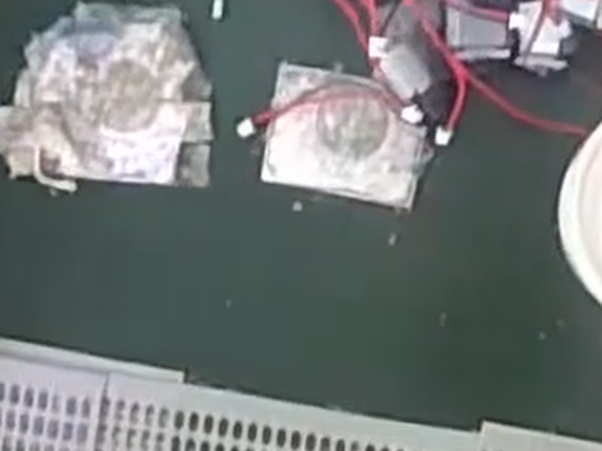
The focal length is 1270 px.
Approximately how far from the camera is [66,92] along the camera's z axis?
0.39 m

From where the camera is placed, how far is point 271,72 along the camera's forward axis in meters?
0.38

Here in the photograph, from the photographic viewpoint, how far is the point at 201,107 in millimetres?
387

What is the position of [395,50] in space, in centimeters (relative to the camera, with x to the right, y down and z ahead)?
(2.7, -5.0, 36.0)

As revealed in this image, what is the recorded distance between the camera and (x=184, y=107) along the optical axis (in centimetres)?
38.6

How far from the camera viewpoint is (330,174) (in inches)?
14.94

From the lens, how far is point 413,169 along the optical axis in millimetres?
376

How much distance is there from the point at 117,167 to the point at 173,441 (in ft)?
0.28

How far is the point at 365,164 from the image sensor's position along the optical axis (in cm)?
37.7

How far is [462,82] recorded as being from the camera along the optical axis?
1.149ft

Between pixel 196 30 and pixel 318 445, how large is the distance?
0.13 m

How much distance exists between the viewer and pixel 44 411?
1.274ft

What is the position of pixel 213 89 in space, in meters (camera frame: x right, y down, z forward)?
(-0.026, -0.041, 0.388)

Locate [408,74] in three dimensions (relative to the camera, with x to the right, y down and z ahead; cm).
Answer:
(3.1, -4.3, 36.0)

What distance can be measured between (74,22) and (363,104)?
0.09 m

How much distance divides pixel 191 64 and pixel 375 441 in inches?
4.95
